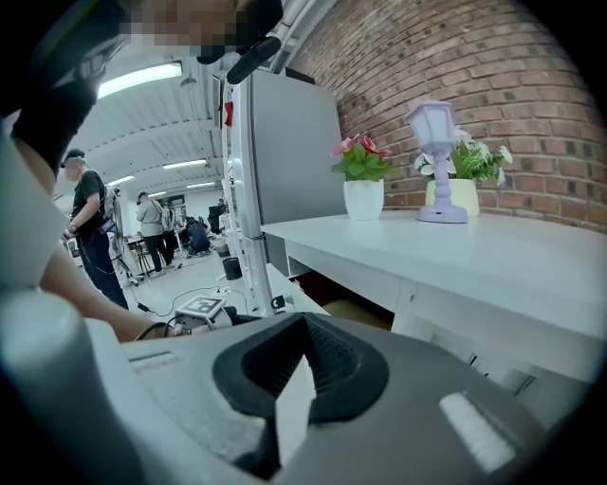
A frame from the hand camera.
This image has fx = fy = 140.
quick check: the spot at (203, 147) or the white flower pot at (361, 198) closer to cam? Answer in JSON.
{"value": "white flower pot at (361, 198)"}
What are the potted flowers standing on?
A white table
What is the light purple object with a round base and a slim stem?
A small lamp
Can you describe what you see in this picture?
A gripper is in front of a white table holding a purple lamp and two potted flower arrangements by a brick wall, with several people in a large room in the background.
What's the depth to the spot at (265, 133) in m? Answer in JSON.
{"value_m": 0.502}
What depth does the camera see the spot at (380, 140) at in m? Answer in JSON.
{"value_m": 0.559}
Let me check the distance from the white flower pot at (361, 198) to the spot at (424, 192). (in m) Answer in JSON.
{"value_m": 0.473}
